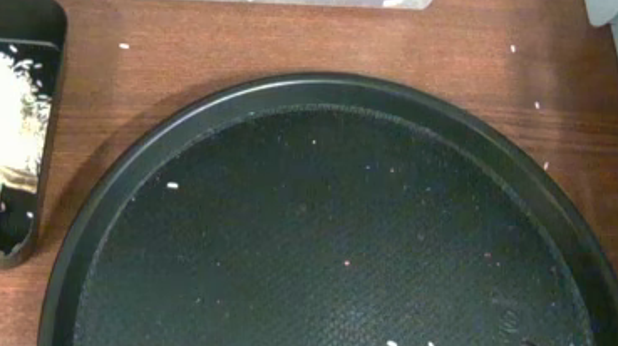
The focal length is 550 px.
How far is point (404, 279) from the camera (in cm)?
35.7
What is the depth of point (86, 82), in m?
0.39
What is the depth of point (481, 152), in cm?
39.2
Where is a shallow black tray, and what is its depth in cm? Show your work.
Pixel: (324, 229)
Edge pixels: (52, 276), (613, 276)
Size in the image = 613 - 52 = 561 px
Real size ≈ 35.7 cm
Depth = focal length · real size / size in the image = 550 · 35.7 / 561 = 35.0 cm
